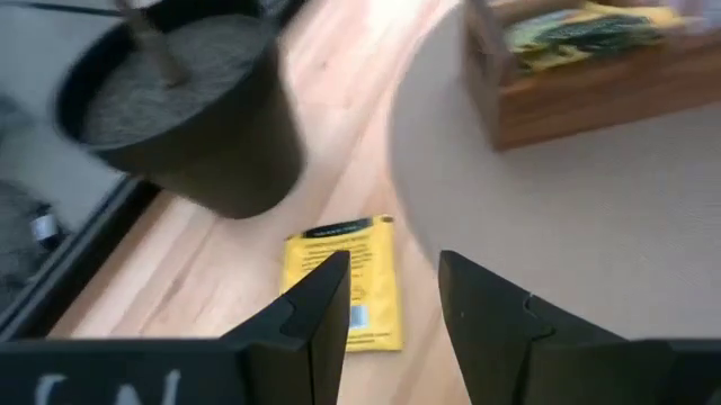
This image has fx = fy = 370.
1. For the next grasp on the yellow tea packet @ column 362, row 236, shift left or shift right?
left
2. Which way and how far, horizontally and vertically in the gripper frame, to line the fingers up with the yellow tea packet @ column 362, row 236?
1.1 cm left, 3.3 cm down
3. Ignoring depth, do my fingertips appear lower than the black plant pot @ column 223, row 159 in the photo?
yes
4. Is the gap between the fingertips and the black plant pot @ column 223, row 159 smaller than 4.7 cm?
no
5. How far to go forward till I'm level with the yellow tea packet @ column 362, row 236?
roughly 9.5 cm
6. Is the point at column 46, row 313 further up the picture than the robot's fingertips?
no
